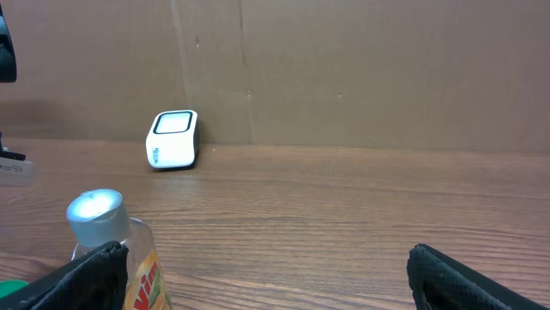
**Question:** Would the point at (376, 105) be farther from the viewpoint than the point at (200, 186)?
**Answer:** Yes.

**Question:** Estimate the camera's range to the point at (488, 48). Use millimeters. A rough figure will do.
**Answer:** 500

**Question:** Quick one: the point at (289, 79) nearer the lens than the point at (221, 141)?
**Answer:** Yes.

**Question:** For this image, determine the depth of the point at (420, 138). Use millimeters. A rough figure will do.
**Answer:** 589

